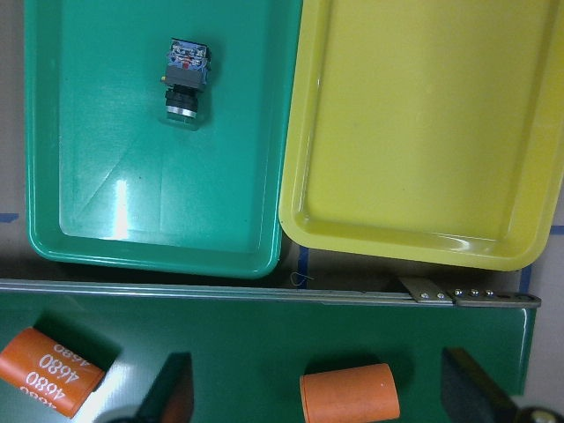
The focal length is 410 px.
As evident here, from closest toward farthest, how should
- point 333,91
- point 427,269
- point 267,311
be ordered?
point 267,311 < point 333,91 < point 427,269

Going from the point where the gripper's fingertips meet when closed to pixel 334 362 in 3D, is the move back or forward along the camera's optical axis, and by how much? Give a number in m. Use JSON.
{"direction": "forward", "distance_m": 0.221}

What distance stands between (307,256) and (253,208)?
78 mm

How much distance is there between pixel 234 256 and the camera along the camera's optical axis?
42.7 centimetres

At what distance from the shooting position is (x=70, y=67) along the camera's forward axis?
1.298ft

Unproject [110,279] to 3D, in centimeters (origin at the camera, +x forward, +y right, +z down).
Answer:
(43.5, -18.3, 7.1)

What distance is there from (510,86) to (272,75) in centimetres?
23.2

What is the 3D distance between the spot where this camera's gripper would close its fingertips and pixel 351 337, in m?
0.229

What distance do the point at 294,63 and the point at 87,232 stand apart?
0.271 metres

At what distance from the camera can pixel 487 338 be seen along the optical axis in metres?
0.375

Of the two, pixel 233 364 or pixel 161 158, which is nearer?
pixel 233 364

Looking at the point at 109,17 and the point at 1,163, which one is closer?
the point at 109,17

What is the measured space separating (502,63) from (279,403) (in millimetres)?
390

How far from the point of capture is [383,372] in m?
0.365

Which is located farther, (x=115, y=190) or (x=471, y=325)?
(x=115, y=190)

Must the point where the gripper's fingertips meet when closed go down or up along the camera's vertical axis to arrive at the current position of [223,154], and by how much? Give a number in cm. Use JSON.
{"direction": "up", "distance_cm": 11.6}

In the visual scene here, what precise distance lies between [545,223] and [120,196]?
1.397ft

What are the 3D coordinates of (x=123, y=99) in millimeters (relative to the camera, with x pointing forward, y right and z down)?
(402, -157, -112)

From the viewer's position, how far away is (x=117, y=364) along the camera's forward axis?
0.379 meters

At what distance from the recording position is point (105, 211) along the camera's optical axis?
42.4 centimetres

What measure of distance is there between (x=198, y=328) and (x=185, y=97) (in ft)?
0.696

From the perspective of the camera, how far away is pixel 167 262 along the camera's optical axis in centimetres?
41.3

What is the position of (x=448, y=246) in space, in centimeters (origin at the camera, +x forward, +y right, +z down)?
(41.2, 16.6, 3.4)

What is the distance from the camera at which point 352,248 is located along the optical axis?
40.1 centimetres

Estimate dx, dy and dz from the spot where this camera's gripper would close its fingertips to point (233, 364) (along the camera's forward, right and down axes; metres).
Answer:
(0.219, -0.058, 0.083)

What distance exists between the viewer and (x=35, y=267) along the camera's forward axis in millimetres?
437

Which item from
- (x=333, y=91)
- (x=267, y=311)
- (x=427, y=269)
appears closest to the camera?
(x=267, y=311)
